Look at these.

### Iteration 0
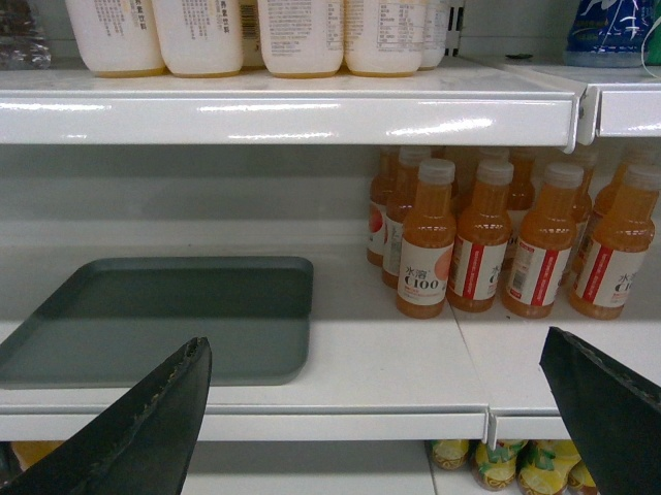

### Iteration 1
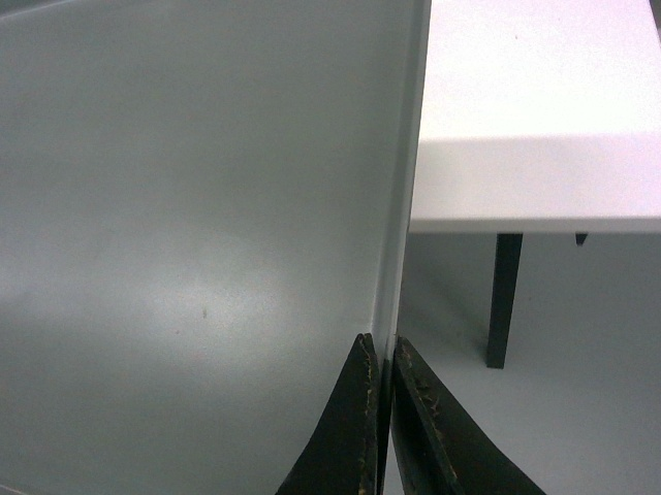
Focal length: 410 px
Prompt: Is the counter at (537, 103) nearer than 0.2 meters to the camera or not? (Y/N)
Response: N

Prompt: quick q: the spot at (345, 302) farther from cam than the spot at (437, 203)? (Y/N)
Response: N

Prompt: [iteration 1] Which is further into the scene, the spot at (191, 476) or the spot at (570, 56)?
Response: the spot at (570, 56)

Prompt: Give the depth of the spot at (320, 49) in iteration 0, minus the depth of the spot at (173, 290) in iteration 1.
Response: 0.173 meters

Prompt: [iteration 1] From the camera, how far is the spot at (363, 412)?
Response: 0.073 meters

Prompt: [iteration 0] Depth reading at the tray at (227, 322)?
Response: 0.510 meters

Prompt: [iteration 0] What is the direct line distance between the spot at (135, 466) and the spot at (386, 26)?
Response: 0.320 meters

